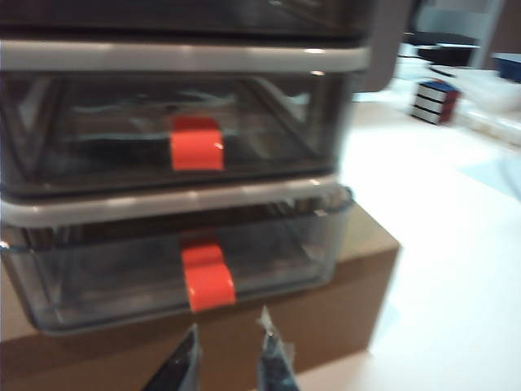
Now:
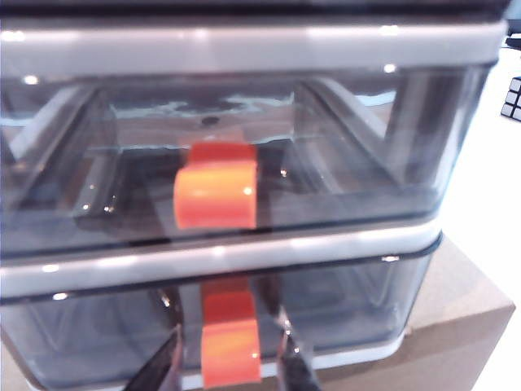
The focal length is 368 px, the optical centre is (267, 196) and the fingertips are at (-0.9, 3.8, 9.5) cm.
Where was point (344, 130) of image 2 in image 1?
[275, 117]
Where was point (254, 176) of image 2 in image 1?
[220, 137]
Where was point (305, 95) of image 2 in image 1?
[245, 93]
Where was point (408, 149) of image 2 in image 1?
[318, 130]
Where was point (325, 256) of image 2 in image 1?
[268, 198]
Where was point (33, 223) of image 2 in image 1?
[51, 175]
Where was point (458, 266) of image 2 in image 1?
[362, 220]
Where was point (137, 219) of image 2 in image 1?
[129, 172]
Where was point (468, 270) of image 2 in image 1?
[369, 222]
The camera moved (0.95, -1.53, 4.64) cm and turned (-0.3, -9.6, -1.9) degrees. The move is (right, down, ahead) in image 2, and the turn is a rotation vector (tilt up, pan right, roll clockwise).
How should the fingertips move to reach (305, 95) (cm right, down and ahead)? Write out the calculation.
In image 1: (245, 93)
Lens distortion: small
Without the rotation = (245, 93) rotated by (0.3, 9.6, 1.9) degrees = (310, 91)
Disparity in x = 310 - 305 = 5 px, too small to triangulate
Depth ≈ 8.4 cm
Right of the camera = (x - centre x) · depth / focal length = (305 - 267) · 8.4 / 368 = 0.9 cm
Down from the camera = (y - centre y) · depth / focal length = (95 - 196) · 8.4 / 368 = -2.3 cm
From the fingertips = (right, down, depth) - fingertips = (0.9, -2.3, 8.4) - (-0.9, 3.8, 9.5) = (1.8, -6.1, -1.1) cm
Would the fingertips close on that exact spot? no
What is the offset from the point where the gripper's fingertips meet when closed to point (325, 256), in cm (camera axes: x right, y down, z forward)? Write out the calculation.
In image 1: (268, 198)
Lens distortion: small
Without the rotation = (268, 198) rotated by (0.3, 9.6, 1.9) degrees = (330, 197)
Disparity in y = 197 - 256 = -59 px
Pixels from centre = 197 - 196 = 1 px
Depth = (focal length · move down - pixels from centre · move ahead) / disparity = (368 · (-1.53) - 1 · 4.64) / (-59) = (-563.04 - 4.64) / (-59) = -567.68 / (-59) = 9.6 cm
Right of the camera = (x - centre x) · depth / focal length = (325 - 267) · 9.6 / 368 = 1.5 cm
Down from the camera = (y - centre y) · depth / focal length = (256 - 196) · 9.6 / 368 = 1.6 cm
From the fingertips = (right, down, depth) - fingertips = (1.5, 1.6, 9.6) - (-0.9, 3.8, 9.5) = (2.4, -2.2, 0.1) cm
Would the fingertips close on that exact spot? no
